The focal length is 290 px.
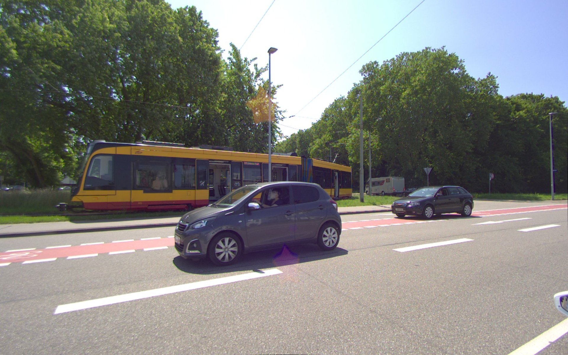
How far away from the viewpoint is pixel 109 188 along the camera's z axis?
43.0 ft

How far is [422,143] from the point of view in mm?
43554

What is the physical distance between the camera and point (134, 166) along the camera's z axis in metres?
13.8

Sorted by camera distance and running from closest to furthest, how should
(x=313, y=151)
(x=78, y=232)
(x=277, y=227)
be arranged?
(x=277, y=227) < (x=78, y=232) < (x=313, y=151)

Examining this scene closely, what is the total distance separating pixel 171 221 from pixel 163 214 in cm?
204

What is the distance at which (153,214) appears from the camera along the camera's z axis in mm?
13252

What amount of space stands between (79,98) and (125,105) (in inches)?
123

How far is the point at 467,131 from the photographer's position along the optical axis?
40.8 metres

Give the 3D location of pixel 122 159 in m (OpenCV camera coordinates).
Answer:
(-7.52, -0.90, 13.41)

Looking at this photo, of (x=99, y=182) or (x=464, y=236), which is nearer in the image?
(x=464, y=236)

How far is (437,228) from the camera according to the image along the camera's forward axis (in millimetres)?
9015

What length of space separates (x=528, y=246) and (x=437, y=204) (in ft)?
21.7

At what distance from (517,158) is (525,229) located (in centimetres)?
4909

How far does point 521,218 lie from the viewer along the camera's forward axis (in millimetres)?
11766

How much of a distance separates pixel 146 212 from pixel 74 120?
17166mm

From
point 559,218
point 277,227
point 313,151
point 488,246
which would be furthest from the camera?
point 313,151

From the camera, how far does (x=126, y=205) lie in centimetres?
1344

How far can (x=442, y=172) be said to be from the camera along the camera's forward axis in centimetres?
4402

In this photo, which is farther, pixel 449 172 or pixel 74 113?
pixel 449 172

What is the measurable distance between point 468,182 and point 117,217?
45138 mm

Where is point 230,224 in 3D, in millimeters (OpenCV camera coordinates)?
(-1003, 774, 5209)

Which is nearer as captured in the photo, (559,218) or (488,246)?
(488,246)

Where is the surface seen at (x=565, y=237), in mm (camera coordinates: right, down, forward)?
(7387, 1473, 7693)
